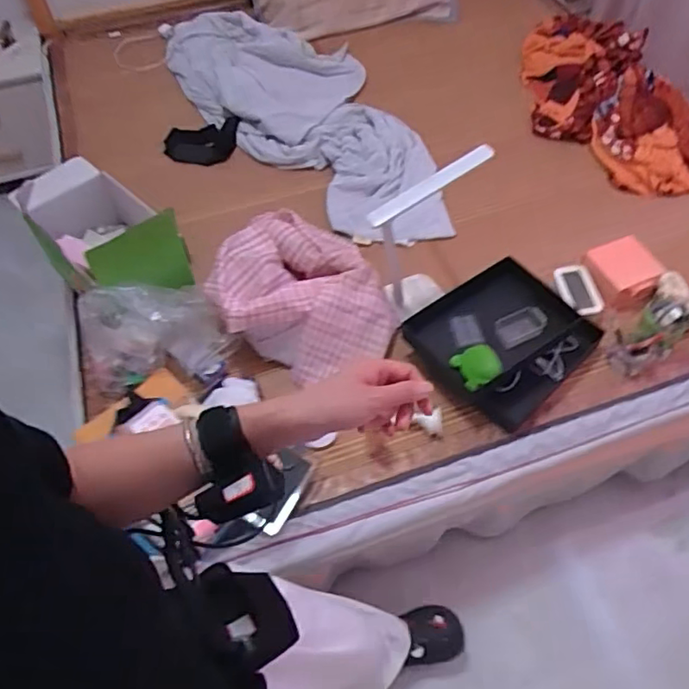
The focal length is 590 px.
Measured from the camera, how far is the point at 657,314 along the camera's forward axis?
46.29 inches

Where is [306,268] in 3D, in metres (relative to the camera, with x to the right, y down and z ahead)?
(-0.083, -0.169, 1.300)

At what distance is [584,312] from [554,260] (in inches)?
9.20

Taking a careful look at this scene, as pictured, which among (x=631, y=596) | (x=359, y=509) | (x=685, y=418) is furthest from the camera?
(x=631, y=596)

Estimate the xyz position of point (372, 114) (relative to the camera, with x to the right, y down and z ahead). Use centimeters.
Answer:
(8.1, -66.6, 169.6)

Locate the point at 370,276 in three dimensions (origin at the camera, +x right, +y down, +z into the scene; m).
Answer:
(0.057, -0.146, 1.260)

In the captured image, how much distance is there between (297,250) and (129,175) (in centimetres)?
76.6

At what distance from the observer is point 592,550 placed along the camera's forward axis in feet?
5.283

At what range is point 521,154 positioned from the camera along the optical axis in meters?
1.583

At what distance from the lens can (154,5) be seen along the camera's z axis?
6.987 feet

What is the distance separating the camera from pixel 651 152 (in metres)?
1.470

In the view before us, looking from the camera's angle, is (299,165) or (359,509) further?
(299,165)

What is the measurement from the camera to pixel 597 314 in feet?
4.101

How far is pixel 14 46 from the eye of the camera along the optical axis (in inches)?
85.55

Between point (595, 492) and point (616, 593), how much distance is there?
1.095 ft

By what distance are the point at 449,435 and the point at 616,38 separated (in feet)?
4.198

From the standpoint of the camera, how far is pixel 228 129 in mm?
1749

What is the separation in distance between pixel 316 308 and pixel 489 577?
34.00 inches

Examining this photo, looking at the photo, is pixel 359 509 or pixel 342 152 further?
pixel 342 152

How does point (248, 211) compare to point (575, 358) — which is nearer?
point (575, 358)

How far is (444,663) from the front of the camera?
1.253m

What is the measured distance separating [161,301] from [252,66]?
964 millimetres

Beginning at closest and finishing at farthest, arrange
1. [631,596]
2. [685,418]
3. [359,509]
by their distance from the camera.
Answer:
[359,509] → [685,418] → [631,596]
